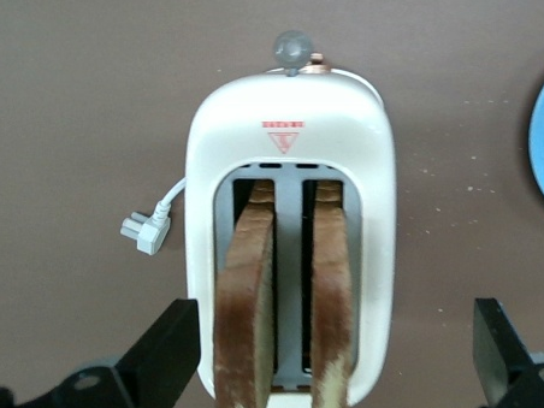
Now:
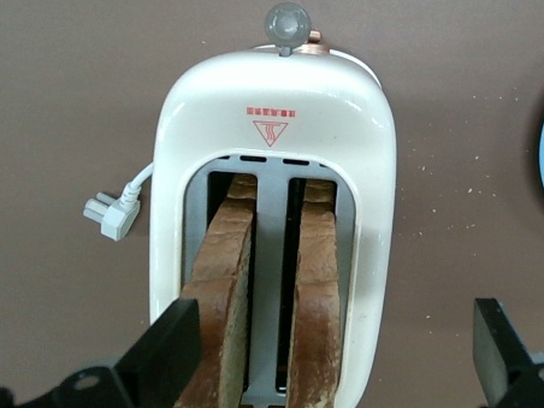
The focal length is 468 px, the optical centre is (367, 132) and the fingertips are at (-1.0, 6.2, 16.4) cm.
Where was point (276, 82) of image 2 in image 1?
[285, 99]
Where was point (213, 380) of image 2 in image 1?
[249, 346]
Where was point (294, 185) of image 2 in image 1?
[307, 187]
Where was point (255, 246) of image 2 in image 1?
[276, 241]
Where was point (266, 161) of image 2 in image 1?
[281, 167]
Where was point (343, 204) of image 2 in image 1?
[350, 200]
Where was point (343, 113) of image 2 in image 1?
[345, 121]
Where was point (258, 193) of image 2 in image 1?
[276, 195]
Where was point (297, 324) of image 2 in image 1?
[315, 295]
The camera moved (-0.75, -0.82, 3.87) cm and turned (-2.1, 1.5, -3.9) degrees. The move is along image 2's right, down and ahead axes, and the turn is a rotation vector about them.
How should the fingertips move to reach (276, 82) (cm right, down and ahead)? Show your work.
Match in image 1: (285, 99)
Lens distortion: small
Without the rotation = (285, 99) rotated by (2.1, -1.5, 3.9) degrees = (275, 76)
Disparity in y = 76 − 82 = -6 px, too small to triangulate
Depth by eye ≈ 22.9 cm
Right of the camera = (x − centre x) × depth ÷ focal length = (276 − 367) × 22.9 ÷ 468 = -4.5 cm
Down from the camera = (y − centre y) × depth ÷ focal length = (82 − 132) × 22.9 ÷ 468 = -2.4 cm
Offset = (right, down, depth) − fingertips = (-4.5, -2.4, 22.9) − (-1.0, 6.2, 16.4) = (-3.5, -8.6, 6.5) cm
Between the fingers? no
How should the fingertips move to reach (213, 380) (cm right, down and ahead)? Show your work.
Match in image 1: (249, 346)
Lens distortion: small
Without the rotation = (249, 346) rotated by (2.1, -1.5, 3.9) degrees = (224, 318)
Disparity in y = 318 − 380 = -62 px
Pixels from centre = 318 − 132 = 186 px
Depth = (focal length × move down − pixels from centre × move ahead) ÷ disparity = (468 × (-0.82) − 186 × 3.87) ÷ (-62) = (-383.76 − 719.82) ÷ (-62) = -1103.58 ÷ (-62) = 17.8 cm
Right of the camera = (x − centre x) × depth ÷ focal length = (213 − 367) × 17.8 ÷ 468 = -5.9 cm
Down from the camera = (y − centre y) × depth ÷ focal length = (380 − 132) × 17.8 ÷ 468 = 9.4 cm
Offset = (right, down, depth) − fingertips = (-5.9, 9.4, 17.8) − (-1.0, 6.2, 16.4) = (-4.9, 3.2, 1.4) cm
Between the fingers? no
